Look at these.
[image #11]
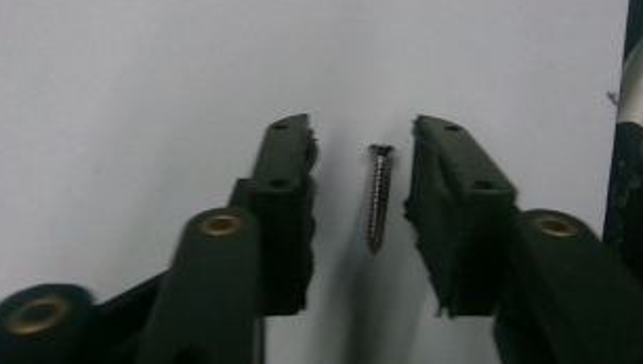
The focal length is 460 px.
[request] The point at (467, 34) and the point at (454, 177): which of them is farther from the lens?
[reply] point at (467, 34)
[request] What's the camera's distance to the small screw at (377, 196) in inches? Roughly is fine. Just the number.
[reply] 4
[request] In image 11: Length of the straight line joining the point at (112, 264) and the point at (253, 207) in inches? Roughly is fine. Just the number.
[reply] 2
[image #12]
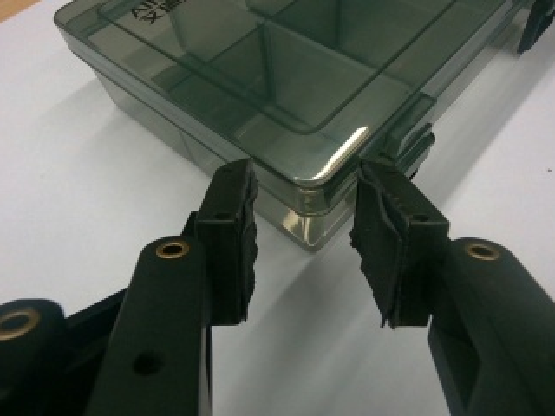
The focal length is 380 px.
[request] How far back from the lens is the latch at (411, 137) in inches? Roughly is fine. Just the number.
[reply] 4
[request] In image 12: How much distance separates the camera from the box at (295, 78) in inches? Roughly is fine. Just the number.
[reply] 4
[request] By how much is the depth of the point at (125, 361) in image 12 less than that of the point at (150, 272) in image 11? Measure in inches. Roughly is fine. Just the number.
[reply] 2
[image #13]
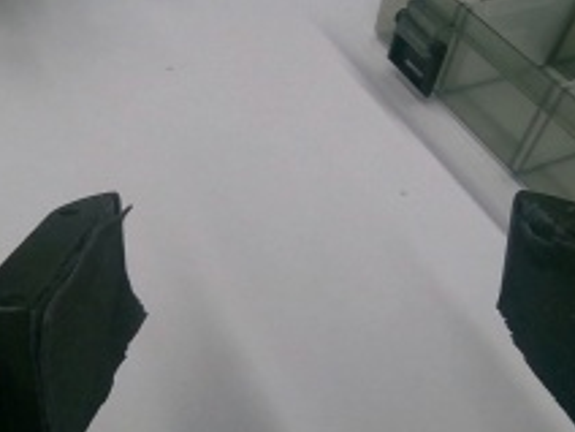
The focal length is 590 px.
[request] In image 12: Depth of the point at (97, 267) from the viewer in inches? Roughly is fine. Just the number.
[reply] 6
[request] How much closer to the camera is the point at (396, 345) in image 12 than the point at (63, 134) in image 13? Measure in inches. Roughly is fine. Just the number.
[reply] 4
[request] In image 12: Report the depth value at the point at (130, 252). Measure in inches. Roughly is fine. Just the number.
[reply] 6
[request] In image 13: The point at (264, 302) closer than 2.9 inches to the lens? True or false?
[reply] false
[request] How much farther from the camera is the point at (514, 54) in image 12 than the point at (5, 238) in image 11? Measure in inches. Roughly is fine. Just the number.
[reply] 3
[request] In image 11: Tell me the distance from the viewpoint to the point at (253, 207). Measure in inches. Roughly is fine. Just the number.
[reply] 3
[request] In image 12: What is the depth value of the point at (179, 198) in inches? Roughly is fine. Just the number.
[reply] 6
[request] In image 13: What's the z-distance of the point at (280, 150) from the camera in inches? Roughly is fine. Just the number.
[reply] 9
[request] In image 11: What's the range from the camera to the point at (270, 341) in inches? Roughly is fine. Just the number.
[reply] 4
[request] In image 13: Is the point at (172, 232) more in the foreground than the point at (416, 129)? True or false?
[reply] true
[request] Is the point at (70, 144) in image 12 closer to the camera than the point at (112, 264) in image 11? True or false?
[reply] false
